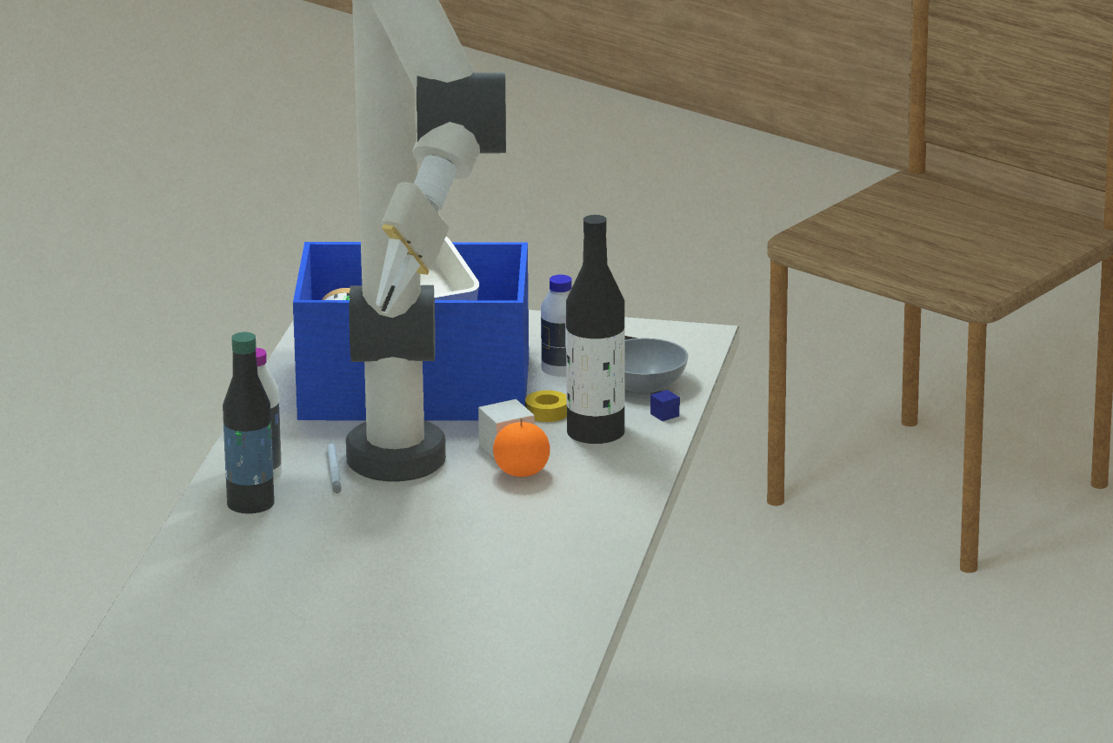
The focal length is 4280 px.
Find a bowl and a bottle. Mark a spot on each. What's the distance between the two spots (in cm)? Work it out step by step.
Bowl: at (653, 364), depth ≈ 575.5 cm
Bottle: at (247, 432), depth ≈ 534.2 cm
Difference in the image plane ≈ 52.4 cm
Depth difference = 575.5 − 534.2 = 41.3 cm
Straight-line distance = √(difference in the image plane² + depth difference²) = √(52.4² + 41.3²) = 66.7 cm
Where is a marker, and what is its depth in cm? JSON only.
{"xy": [334, 468], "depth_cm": 547.9}
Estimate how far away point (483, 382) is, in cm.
560.7
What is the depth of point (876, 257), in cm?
672.9
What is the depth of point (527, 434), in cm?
544.6
